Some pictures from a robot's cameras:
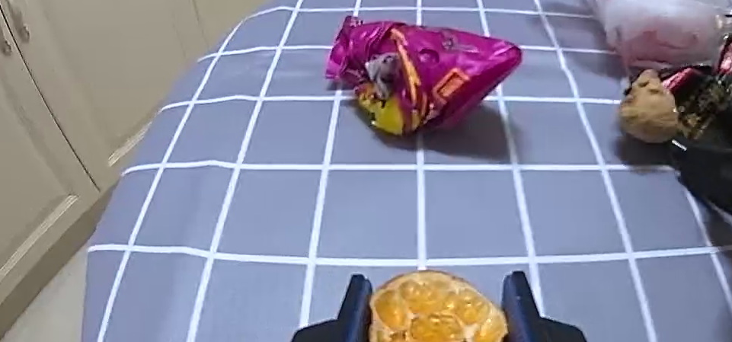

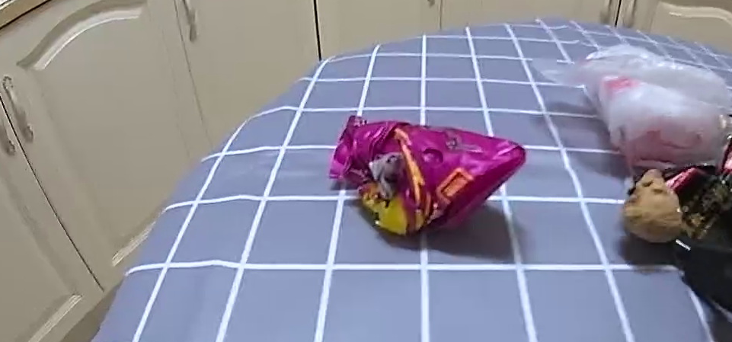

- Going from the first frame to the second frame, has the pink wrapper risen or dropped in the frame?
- Dropped.
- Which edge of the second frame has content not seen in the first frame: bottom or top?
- Top.
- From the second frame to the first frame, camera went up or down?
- Down.
